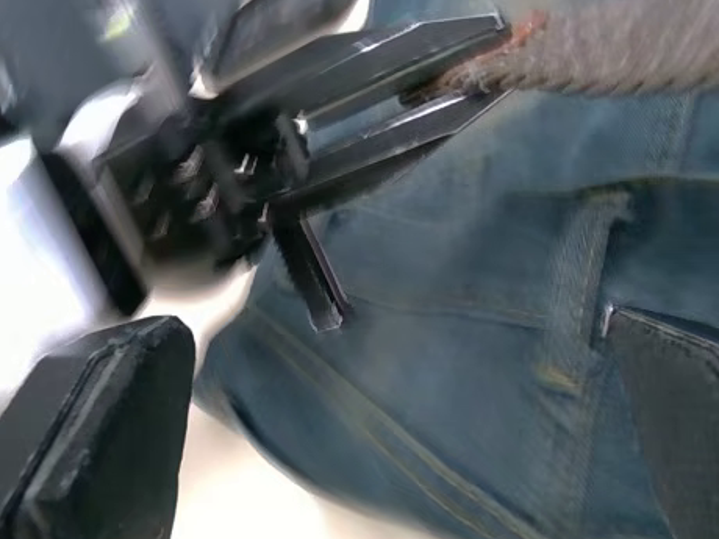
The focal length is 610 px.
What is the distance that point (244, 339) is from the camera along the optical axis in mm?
348

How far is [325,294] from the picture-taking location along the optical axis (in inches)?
7.62

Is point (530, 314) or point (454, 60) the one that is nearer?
point (454, 60)

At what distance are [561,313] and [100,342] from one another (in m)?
0.155

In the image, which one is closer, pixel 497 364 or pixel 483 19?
pixel 483 19

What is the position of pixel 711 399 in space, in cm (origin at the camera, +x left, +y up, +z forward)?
(-4.2, -1.5, 7.0)

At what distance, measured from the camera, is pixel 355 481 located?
246mm

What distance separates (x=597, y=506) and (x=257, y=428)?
0.622 ft

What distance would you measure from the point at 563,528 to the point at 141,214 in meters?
0.143

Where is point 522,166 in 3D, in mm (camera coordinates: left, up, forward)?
(-68, 43, 253)

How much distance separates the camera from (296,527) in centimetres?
26.3

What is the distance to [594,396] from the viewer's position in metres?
0.173

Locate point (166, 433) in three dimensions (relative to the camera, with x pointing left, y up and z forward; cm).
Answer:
(2.6, -2.2, 8.1)

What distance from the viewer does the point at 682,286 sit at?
6.89 inches

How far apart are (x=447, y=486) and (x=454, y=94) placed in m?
0.131

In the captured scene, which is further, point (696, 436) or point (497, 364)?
point (497, 364)

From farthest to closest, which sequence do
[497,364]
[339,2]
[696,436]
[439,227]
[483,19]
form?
[339,2] → [439,227] → [497,364] → [483,19] → [696,436]

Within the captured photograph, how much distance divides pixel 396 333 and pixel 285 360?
79mm

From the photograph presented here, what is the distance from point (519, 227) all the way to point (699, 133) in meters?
0.069

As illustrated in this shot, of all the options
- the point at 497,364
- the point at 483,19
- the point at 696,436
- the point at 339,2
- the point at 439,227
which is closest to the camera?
the point at 696,436

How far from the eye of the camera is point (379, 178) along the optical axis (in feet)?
0.549

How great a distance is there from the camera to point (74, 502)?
57 mm

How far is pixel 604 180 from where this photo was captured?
212mm
